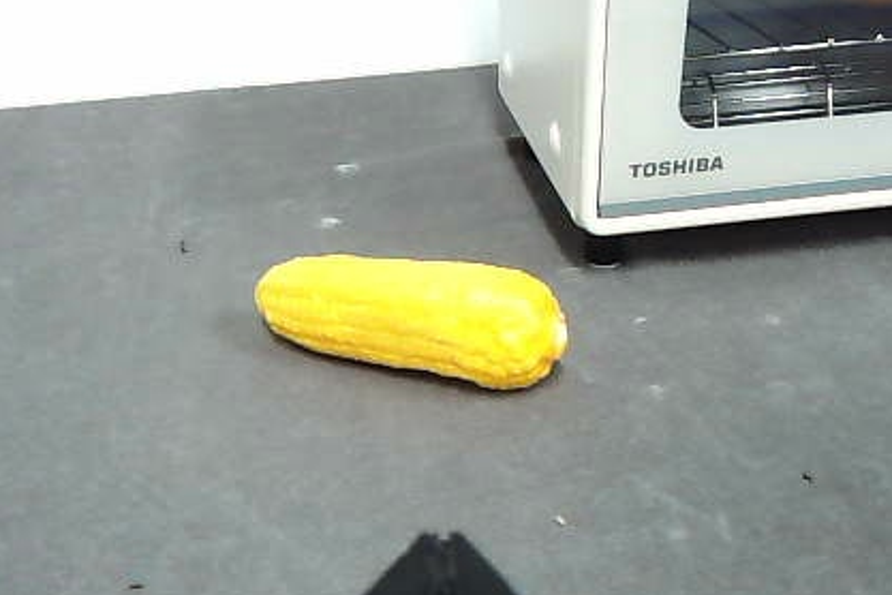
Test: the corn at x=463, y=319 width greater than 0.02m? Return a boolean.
true
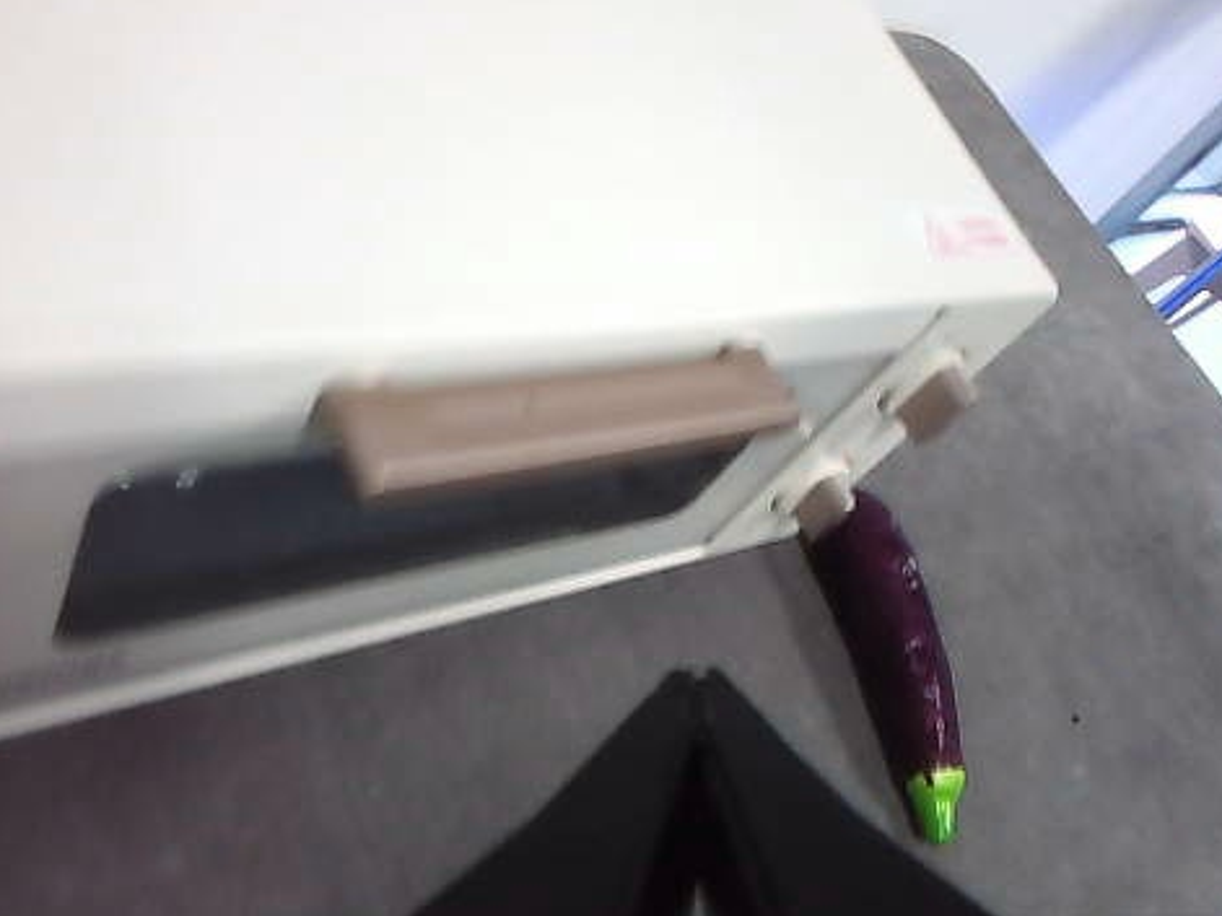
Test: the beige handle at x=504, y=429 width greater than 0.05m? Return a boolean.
false
